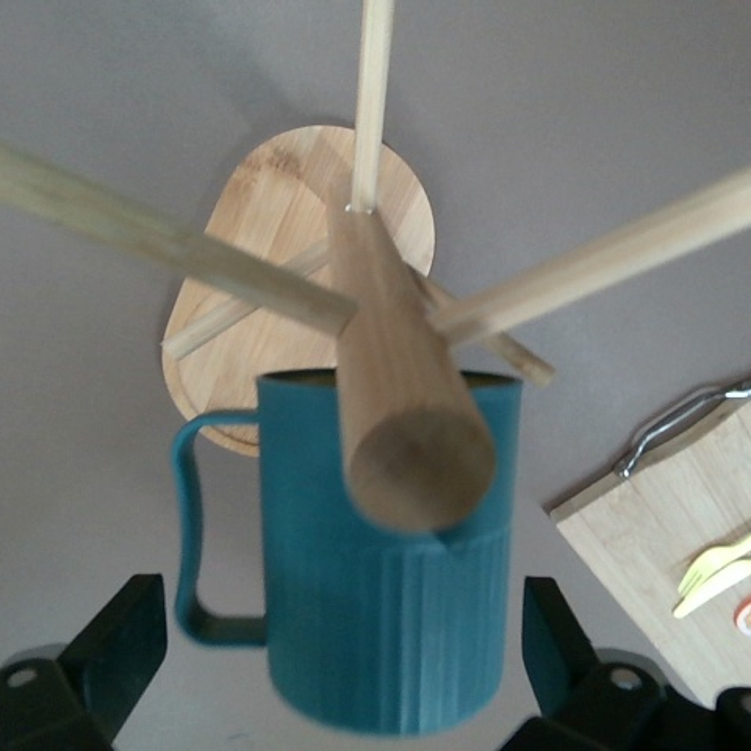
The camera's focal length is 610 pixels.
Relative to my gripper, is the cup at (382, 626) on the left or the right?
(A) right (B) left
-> A
